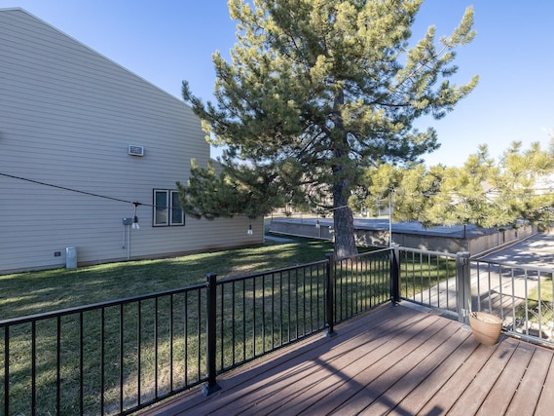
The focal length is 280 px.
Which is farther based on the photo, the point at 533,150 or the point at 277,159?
the point at 277,159

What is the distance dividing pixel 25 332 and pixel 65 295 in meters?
1.52

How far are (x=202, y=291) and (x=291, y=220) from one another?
37.5 feet

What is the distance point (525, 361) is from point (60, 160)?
9677mm

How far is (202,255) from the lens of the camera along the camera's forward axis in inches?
355

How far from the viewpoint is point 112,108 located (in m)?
8.09

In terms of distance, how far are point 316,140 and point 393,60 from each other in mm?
2466

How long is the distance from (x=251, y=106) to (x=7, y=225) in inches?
255

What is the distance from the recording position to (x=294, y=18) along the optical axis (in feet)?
19.9

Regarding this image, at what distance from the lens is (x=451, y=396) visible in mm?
2088

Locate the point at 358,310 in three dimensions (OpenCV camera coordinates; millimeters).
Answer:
(1196, 1489, 4003)

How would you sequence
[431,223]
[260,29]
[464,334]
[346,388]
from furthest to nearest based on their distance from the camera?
[260,29] → [431,223] → [464,334] → [346,388]

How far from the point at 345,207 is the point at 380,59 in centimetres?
334

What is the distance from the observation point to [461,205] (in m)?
4.43

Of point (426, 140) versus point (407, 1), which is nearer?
point (407, 1)

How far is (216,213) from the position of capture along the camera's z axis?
22.2 ft

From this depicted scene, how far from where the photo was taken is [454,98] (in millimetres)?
6038

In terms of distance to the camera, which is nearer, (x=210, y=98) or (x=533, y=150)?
(x=533, y=150)

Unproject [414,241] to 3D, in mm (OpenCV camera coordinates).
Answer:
(4575, 1102, 9103)

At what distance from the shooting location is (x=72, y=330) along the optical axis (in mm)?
3657

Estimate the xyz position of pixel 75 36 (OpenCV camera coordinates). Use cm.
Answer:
(-545, -464, 760)

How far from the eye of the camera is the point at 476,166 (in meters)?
4.04

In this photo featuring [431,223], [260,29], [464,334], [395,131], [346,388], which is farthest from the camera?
[260,29]
